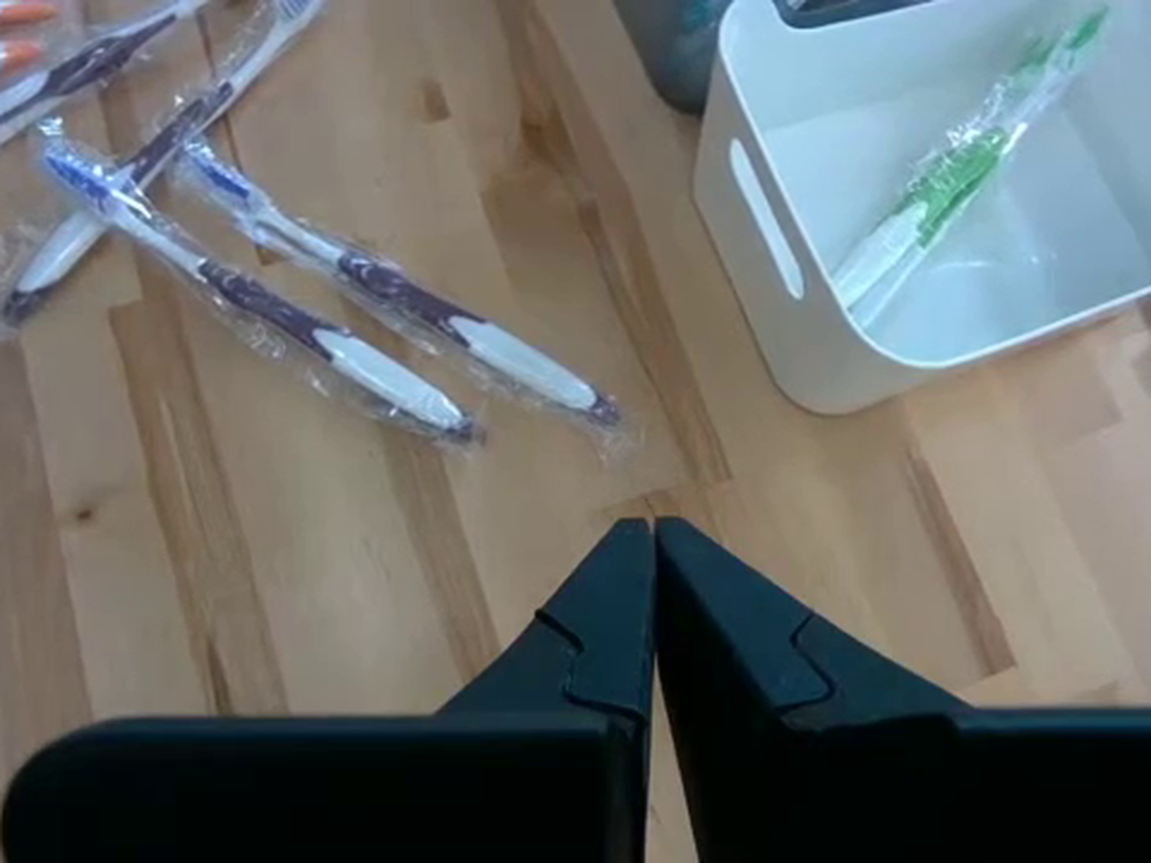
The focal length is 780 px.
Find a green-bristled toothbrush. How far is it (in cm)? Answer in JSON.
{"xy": [957, 171], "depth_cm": 30.3}
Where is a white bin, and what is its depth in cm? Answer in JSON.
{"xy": [1133, 204], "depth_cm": 32.5}
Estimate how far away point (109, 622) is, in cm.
25.8
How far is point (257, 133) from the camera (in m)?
0.309
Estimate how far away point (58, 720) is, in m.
0.249
